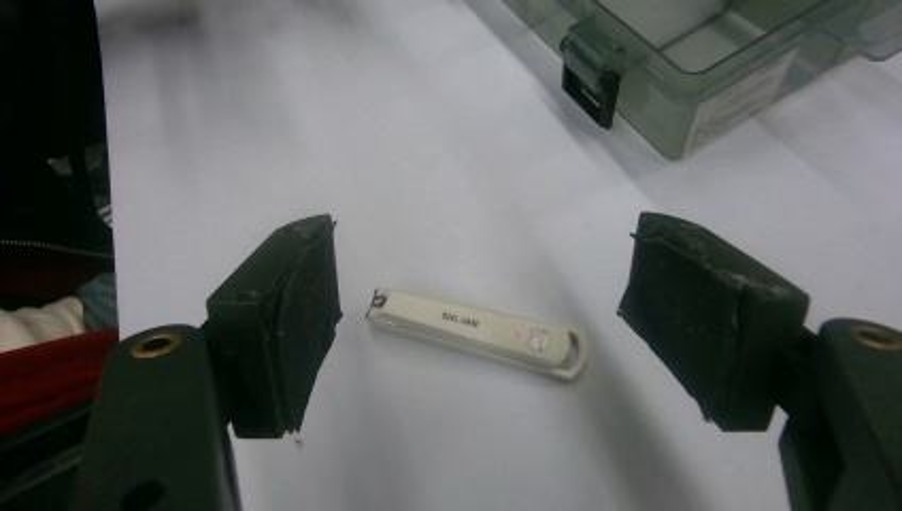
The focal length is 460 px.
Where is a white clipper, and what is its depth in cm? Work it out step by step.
Pixel: (537, 345)
Endpoints: (374, 297), (586, 359)
Apparent span = sqrt((586 - 374)**2 + (359 - 297)**2) = 221 px
Physical span ~ 6.9 cm
Depth = focal length * physical span / apparent span = 460 * 6.9 / 221 = 14.4 cm
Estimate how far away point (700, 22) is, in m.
0.179
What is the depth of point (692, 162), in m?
0.158
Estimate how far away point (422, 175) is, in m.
0.185
